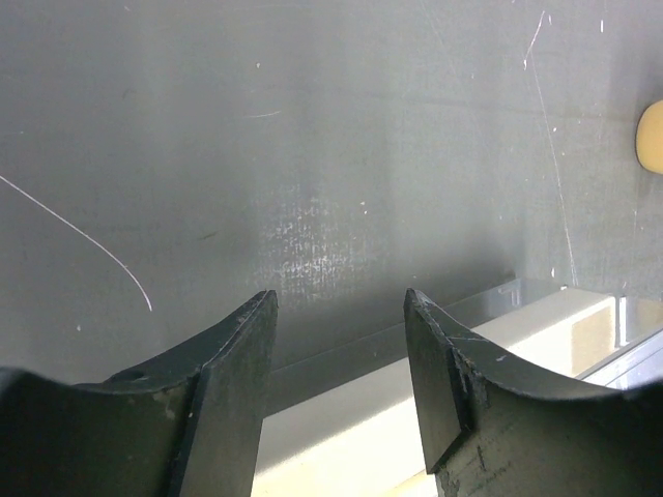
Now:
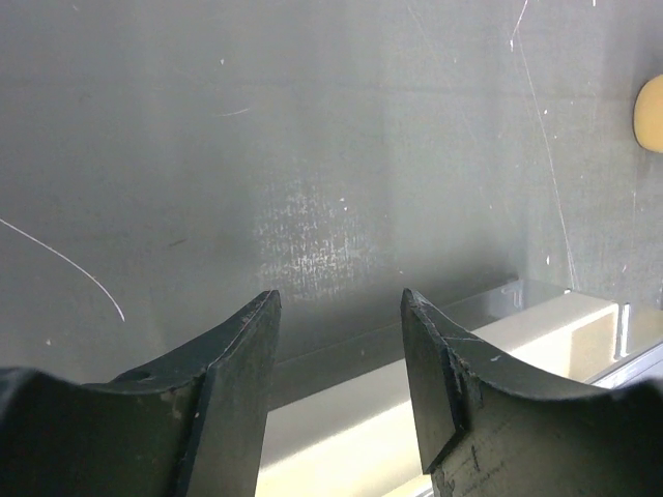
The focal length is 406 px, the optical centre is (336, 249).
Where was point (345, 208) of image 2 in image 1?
[365, 212]
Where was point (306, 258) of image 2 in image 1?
[326, 258]
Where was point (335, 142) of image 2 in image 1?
[358, 147]
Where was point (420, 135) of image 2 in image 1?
[437, 145]
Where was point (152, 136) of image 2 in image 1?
[189, 132]
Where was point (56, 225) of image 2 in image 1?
[94, 213]
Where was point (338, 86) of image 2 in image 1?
[363, 94]
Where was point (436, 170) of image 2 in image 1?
[451, 179]
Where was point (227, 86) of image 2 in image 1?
[261, 89]
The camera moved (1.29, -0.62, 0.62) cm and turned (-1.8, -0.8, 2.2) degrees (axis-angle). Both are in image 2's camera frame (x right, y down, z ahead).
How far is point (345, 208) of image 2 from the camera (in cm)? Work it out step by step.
Same point in image 1: (365, 212)
Lens distortion: small
With the camera's turn undone = (365, 212) rotated by (1.8, 0.8, -2.2) degrees = (369, 198)
Disparity in x = 369 - 345 = 24 px
Pixels from centre = 369 - 336 = 33 px
Depth = (focal length * move right - pixels from centre * move ahead) / disparity = (406 * 1.29 - 33 * 0.62) / 24 = (523.74 - 20.46) / 24 = 503.28 / 24 = 21.0 cm
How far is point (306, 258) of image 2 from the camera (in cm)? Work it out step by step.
Same point in image 1: (326, 258)
Lens distortion: small
With the camera's turn undone = (326, 258) rotated by (1.8, 0.8, -2.2) degrees = (332, 246)
Disparity in x = 332 - 306 = 26 px
Pixels from centre = 332 - 336 = -4 px
Depth = (focal length * move right - pixels from centre * move ahead) / disparity = (406 * 1.29 - (-4) * 0.62) / 26 = (523.74 - (-2.48)) / 26 = 526.22 / 26 = 20.2 cm
